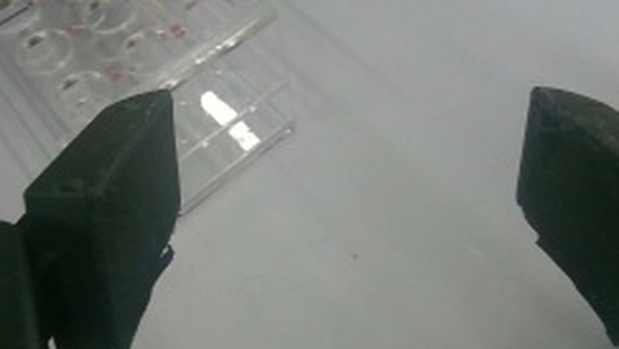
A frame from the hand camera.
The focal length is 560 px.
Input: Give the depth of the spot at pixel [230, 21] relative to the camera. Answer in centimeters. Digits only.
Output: 17.2
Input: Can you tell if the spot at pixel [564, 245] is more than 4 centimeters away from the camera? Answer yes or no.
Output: yes
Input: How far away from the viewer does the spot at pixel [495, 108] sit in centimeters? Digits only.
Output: 23.5
